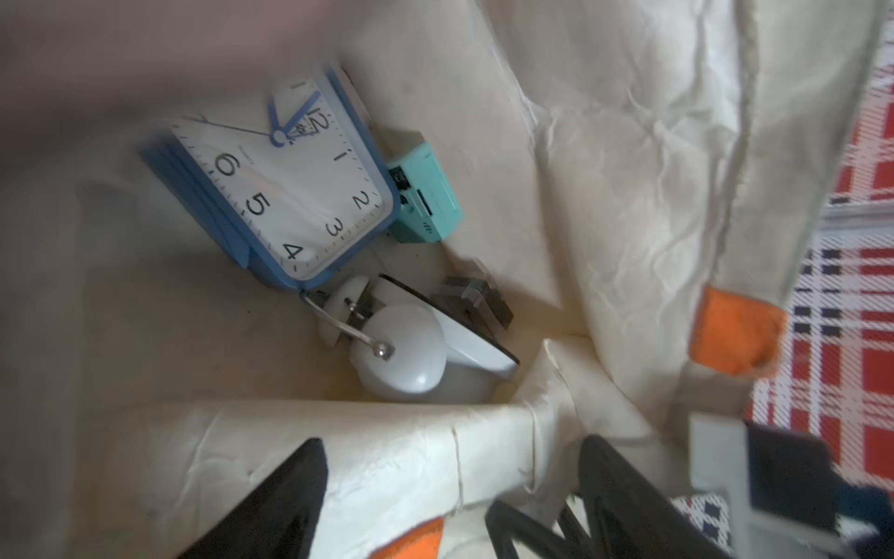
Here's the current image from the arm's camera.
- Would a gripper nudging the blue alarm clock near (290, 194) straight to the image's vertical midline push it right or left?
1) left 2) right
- 2
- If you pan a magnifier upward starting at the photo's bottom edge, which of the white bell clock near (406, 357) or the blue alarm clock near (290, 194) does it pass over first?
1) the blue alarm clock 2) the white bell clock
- 2
